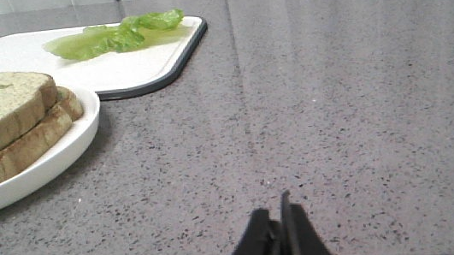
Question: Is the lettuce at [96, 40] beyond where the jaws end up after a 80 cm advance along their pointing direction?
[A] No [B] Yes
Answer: A

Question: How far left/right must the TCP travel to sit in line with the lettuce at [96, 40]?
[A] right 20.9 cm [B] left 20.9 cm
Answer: B

